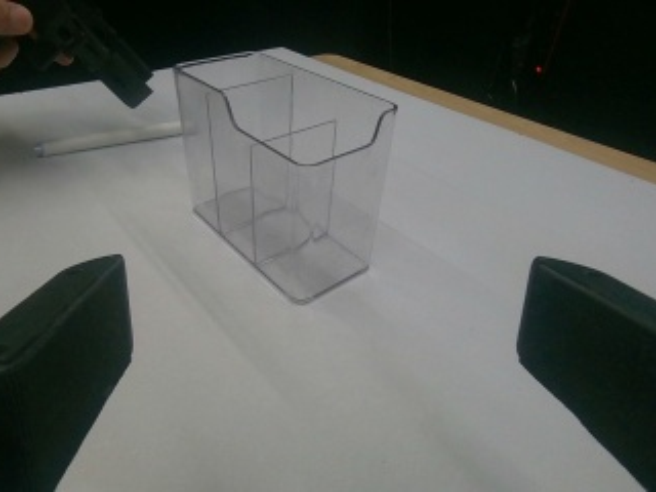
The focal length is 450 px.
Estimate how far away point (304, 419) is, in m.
0.193
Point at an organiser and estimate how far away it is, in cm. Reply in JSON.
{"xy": [292, 175], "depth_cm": 20.3}
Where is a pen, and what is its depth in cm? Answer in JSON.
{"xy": [113, 136], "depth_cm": 40.7}
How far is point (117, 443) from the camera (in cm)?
18.2
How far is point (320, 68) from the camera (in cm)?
62.1
